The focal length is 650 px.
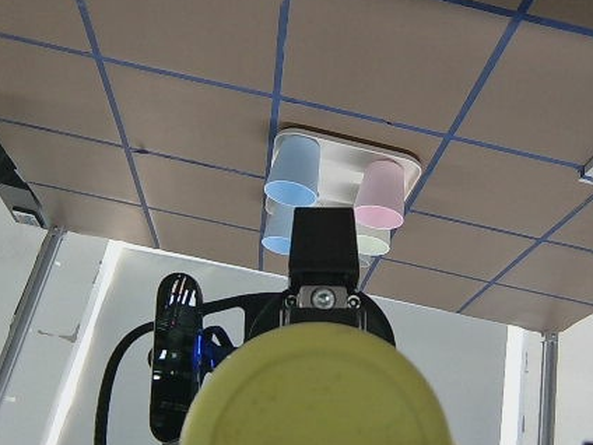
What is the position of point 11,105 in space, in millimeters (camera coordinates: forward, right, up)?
(1030, -439, 181)

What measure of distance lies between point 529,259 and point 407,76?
555 millimetres

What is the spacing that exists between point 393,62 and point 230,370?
0.66m

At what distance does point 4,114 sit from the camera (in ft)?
3.47

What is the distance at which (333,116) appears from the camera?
2.882ft

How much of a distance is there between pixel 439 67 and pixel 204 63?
0.29m

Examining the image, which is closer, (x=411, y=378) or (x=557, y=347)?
(x=411, y=378)

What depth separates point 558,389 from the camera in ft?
4.86

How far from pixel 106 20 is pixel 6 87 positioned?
0.28 m

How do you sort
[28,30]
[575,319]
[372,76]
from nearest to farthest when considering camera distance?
[372,76]
[28,30]
[575,319]

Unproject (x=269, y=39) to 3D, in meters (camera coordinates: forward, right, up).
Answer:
(0.763, -0.032, 0.213)

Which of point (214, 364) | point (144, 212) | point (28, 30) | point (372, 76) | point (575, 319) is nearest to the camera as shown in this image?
point (214, 364)

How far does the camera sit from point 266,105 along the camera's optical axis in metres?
0.89

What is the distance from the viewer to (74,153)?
3.750ft

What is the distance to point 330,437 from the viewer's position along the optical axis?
0.14 metres

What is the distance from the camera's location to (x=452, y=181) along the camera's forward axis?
3.184ft

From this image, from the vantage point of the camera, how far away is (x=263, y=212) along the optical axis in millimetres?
1209

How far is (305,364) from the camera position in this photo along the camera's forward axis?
143 mm

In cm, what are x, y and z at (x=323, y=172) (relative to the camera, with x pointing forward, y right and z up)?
(102.3, 4.3, 7.8)

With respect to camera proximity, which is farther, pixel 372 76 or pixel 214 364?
pixel 372 76

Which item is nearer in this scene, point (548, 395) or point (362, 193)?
point (362, 193)

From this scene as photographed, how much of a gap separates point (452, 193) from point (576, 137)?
0.23 metres

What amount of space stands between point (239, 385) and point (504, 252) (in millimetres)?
1092
